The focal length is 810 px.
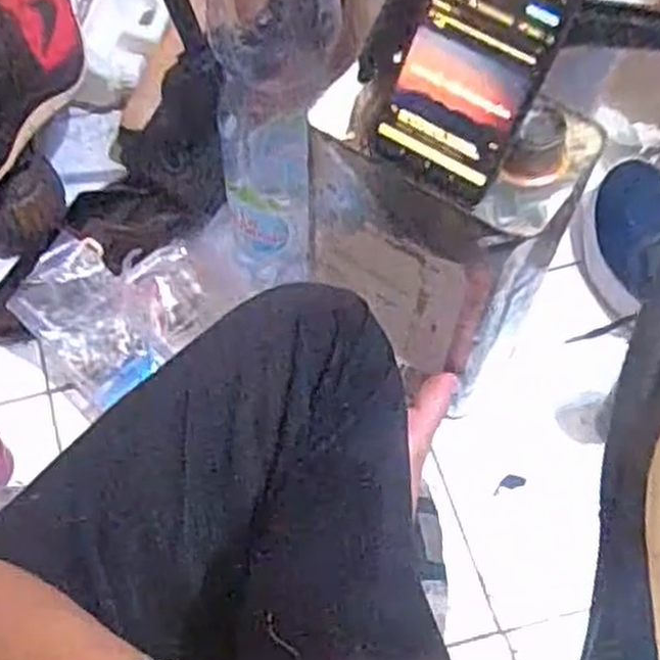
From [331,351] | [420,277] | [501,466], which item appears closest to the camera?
[331,351]

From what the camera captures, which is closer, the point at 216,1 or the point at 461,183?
the point at 461,183

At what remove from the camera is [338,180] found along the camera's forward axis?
1.805ft

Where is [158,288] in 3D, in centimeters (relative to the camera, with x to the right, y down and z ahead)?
(-14.5, -2.8, 70.0)

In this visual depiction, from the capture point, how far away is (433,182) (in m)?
0.51

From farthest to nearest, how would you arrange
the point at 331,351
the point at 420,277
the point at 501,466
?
the point at 501,466, the point at 420,277, the point at 331,351

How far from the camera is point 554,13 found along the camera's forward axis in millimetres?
465

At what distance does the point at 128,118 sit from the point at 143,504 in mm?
451

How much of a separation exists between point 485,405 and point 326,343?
24.8cm

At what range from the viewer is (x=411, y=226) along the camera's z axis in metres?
0.54

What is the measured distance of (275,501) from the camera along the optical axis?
0.46 meters

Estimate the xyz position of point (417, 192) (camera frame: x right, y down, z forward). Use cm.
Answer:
(5.1, -7.6, 51.8)

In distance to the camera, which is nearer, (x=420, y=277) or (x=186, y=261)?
(x=420, y=277)

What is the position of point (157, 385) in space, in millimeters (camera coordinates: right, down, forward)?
(-106, 37, 497)

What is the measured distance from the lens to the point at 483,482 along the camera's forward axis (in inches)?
25.74

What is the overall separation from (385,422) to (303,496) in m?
0.07

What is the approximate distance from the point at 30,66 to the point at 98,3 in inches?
7.35

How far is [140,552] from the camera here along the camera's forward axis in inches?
18.14

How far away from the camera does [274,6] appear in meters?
0.61

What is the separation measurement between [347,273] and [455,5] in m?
0.19

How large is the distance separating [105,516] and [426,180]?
0.28m

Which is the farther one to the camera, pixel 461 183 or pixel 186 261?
pixel 186 261

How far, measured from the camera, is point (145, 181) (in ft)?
2.48
